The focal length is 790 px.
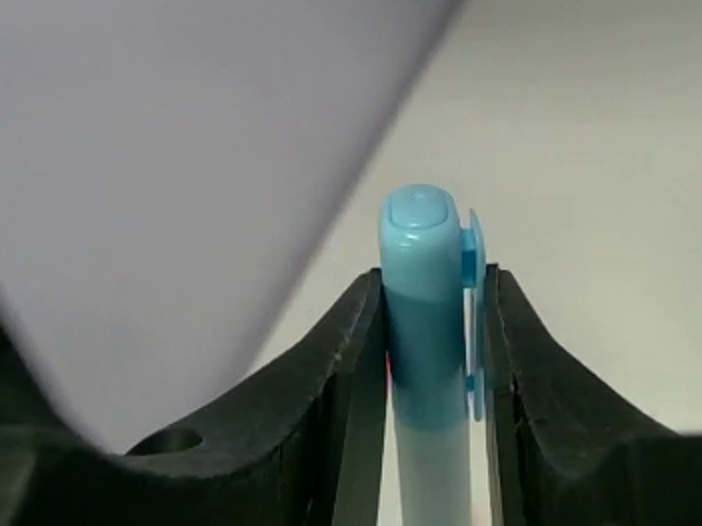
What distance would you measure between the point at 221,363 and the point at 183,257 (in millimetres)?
114

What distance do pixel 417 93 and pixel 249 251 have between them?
23.9 cm

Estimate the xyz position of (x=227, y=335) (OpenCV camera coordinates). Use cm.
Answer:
(-11.7, 6.8, 80.0)

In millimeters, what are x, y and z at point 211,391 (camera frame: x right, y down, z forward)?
(-132, 122, 804)

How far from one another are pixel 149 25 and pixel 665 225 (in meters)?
0.469

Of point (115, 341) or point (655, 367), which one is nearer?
point (655, 367)

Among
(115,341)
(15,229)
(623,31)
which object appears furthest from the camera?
(115,341)

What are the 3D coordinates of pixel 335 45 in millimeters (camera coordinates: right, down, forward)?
(-16, -219, 790)

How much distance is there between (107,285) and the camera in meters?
0.735

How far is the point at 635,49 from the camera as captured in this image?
605 millimetres

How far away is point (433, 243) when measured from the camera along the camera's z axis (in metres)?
0.127

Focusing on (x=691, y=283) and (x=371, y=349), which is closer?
(x=371, y=349)

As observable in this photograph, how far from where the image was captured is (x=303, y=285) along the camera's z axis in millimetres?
809

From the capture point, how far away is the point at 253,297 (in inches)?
31.70

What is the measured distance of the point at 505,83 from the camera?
2.361ft

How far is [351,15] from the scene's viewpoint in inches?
31.17

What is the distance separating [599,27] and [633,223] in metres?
0.223

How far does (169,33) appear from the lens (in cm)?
71.2

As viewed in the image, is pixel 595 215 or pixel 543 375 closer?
pixel 543 375

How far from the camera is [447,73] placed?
805 mm

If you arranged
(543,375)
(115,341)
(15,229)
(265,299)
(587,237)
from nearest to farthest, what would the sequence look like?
(543,375)
(587,237)
(15,229)
(115,341)
(265,299)

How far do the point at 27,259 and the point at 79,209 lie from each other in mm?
57
